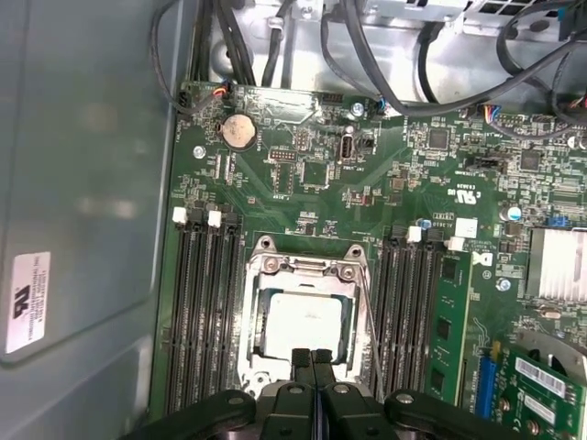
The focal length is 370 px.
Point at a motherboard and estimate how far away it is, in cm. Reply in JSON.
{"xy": [345, 226], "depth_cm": 22.4}
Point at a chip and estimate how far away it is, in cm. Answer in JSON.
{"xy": [438, 137], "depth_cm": 22.3}
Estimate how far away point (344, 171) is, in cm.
22.4
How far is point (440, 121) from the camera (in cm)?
22.4
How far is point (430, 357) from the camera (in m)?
0.21
